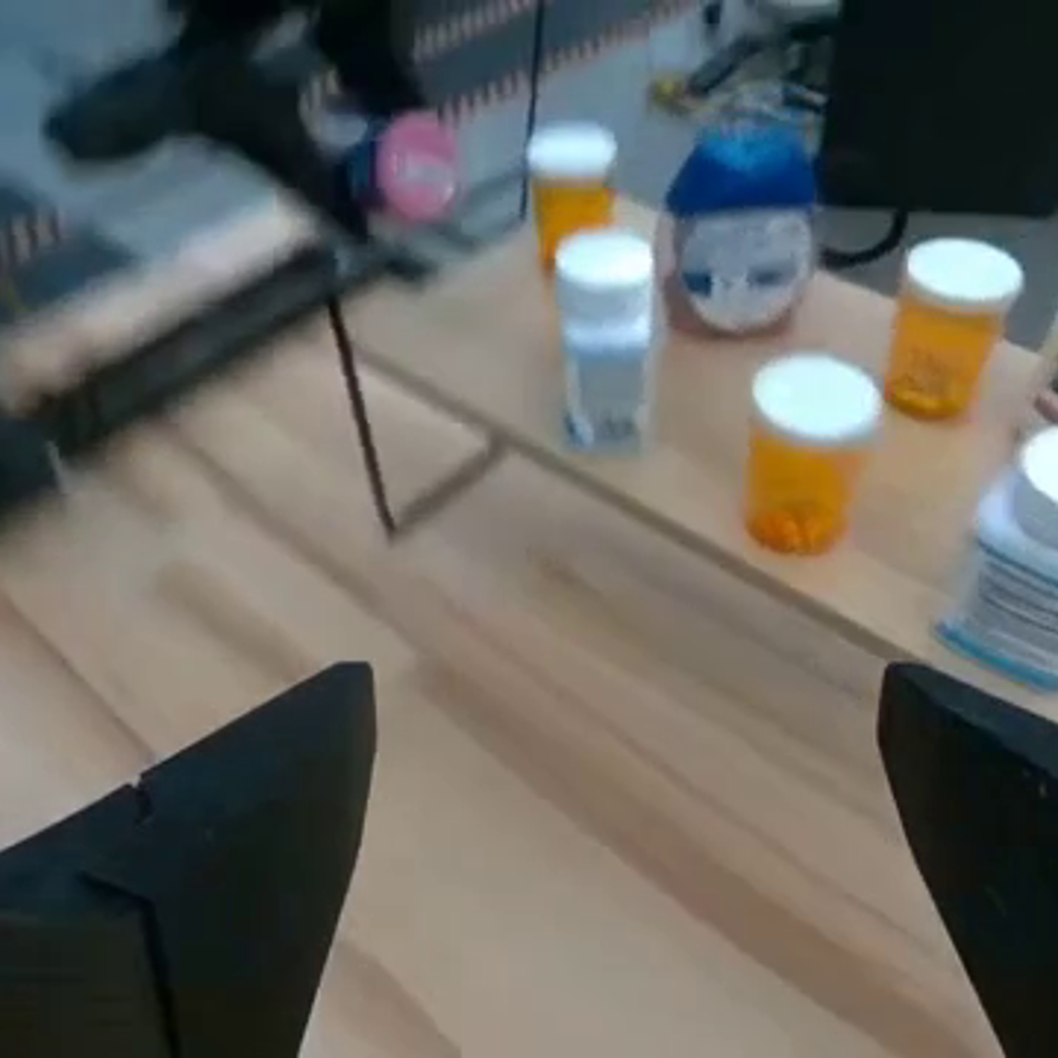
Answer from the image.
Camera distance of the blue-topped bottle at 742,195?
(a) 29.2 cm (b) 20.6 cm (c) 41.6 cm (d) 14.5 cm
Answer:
(c) 41.6 cm
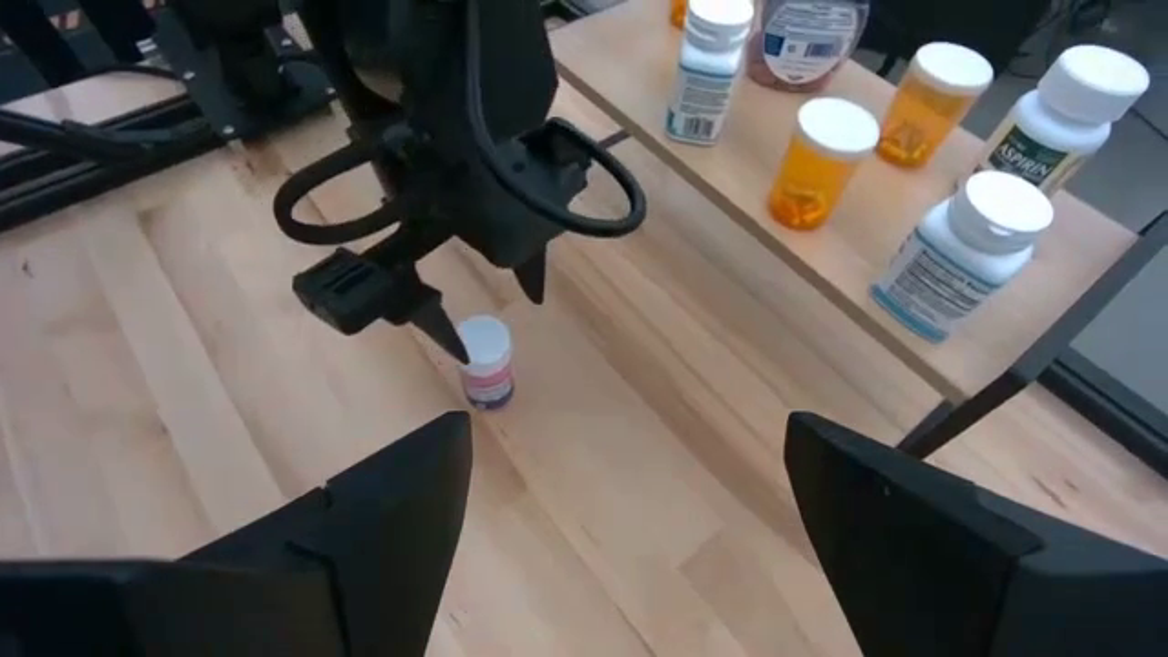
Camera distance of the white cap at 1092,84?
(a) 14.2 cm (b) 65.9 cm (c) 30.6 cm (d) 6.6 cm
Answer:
(c) 30.6 cm
